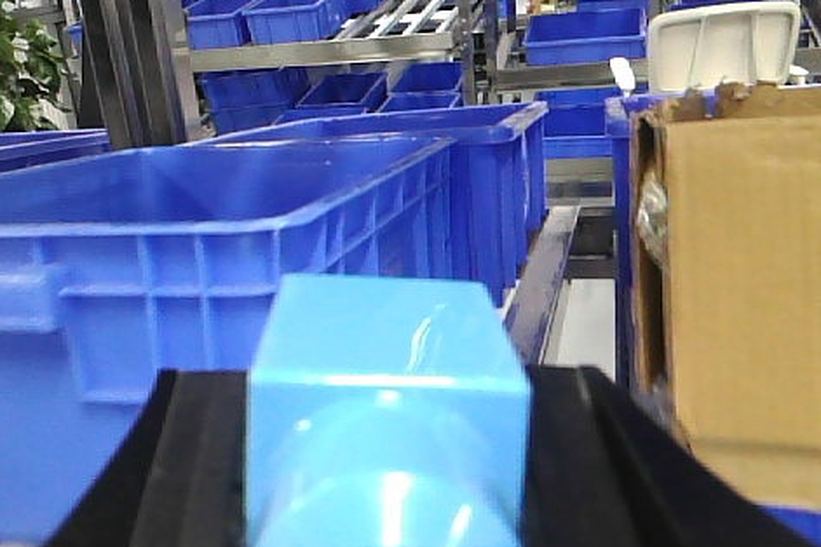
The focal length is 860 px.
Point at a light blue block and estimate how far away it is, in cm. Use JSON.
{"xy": [387, 403], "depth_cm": 9.3}
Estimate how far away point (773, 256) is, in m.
0.413
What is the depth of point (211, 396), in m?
0.109
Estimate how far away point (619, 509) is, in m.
0.092
